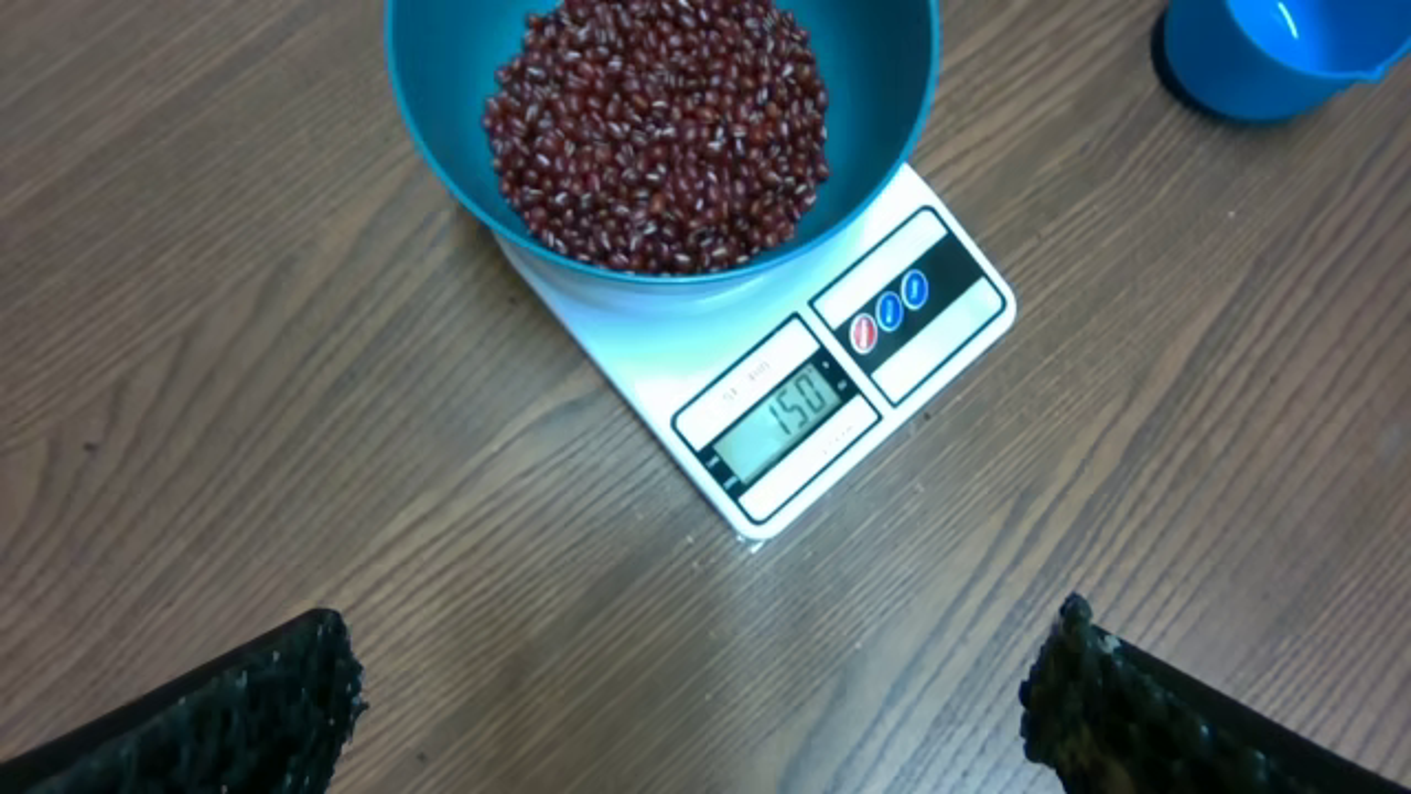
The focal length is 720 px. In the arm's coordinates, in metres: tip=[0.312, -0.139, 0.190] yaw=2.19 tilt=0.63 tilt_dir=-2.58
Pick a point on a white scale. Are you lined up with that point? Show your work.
White scale: pixel (777, 371)
Spot straight below the gripper: (687, 567)
Offset right in the image: about 0.034 m
Offset up in the image: about 0.077 m
Image right, in the arm's axes = (cos(yaw), sin(yaw)) = (cos(2.19), sin(2.19)) = (-0.580, 0.814)
Image up, in the arm's axes = (-sin(yaw), cos(yaw)) = (-0.814, -0.580)
Move = offset right * image right + offset up * image up = 0.034 * (-0.580, 0.814) + 0.077 * (-0.814, -0.580) = (-0.082, -0.017) m
Goal = tip + move = (0.312, -0.139) + (-0.082, -0.017) = (0.230, -0.156) m
Distance to move = sqrt((-0.082)^2 + (-0.017)^2) = 0.084 m
Lined up (within 0.02 m)? 0.084 >= 0.02, so no
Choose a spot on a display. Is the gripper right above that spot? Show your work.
Display: pixel (766, 433)
Spot straight below the gripper: (687, 567)
Offset right in the image: about 0.030 m
Offset up in the image: about 0.052 m
Image right, in the arm's axes = (cos(yaw), sin(yaw)) = (cos(2.19), sin(2.19)) = (-0.580, 0.814)
Image up, in the arm's axes = (-sin(yaw), cos(yaw)) = (-0.814, -0.580)
Move = offset right * image right + offset up * image up = 0.030 * (-0.580, 0.814) + 0.052 * (-0.814, -0.580) = (-0.060, -0.006) m
Goal = tip + move = (0.312, -0.139) + (-0.060, -0.006) = (0.252, -0.145) m
Distance to move = sqrt((-0.060)^2 + (-0.006)^2) = 0.060 m
Lined up (within 0.02 m)? 0.060 >= 0.02, so no
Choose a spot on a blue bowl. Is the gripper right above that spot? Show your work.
Blue bowl: pixel (453, 36)
Spot straight below the gripper: (687, 567)
Offset right in the image: about -0.082 m
Offset up in the image: about 0.179 m
Image right, in the arm's axes = (cos(yaw), sin(yaw)) = (cos(2.19), sin(2.19)) = (-0.580, 0.814)
Image up, in the arm's axes = (-sin(yaw), cos(yaw)) = (-0.814, -0.580)
Move = offset right * image right + offset up * image up = -0.082 * (-0.580, 0.814) + 0.179 * (-0.814, -0.580) = (-0.098, -0.171) m
Goal = tip + move = (0.312, -0.139) + (-0.098, -0.171) = (0.214, -0.310) m
Distance to move = sqrt((-0.098)^2 + (-0.171)^2) = 0.197 m
Lined up (within 0.02 m)? 0.197 >= 0.02, so no
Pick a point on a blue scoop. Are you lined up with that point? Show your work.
Blue scoop: pixel (1266, 56)
Spot straight below the gripper: (687, 567)
Offset right in the image: about 0.231 m
Offset up in the image: about 0.203 m
Image right, in the arm's axes = (cos(yaw), sin(yaw)) = (cos(2.19), sin(2.19)) = (-0.580, 0.814)
Image up, in the arm's axes = (-sin(yaw), cos(yaw)) = (-0.814, -0.580)
Move = offset right * image right + offset up * image up = 0.231 * (-0.580, 0.814) + 0.203 * (-0.814, -0.580) = (-0.299, 0.070) m
Goal = tip + move = (0.312, -0.139) + (-0.299, 0.070) = (0.013, -0.069) m
Distance to move = sqrt((-0.299)^2 + 0.070^2) = 0.307 m
Lined up (within 0.02 m)? 0.307 >= 0.02, so no
